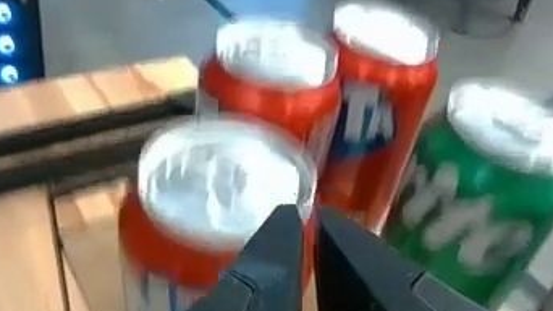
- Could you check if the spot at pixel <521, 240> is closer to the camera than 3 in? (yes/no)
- No
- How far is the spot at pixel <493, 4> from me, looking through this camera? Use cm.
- About 353.4 cm
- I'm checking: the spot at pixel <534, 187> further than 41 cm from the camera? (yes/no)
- No
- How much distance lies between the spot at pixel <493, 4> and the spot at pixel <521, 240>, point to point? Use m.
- About 3.755 m
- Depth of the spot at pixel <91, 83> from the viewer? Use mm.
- About 663 mm
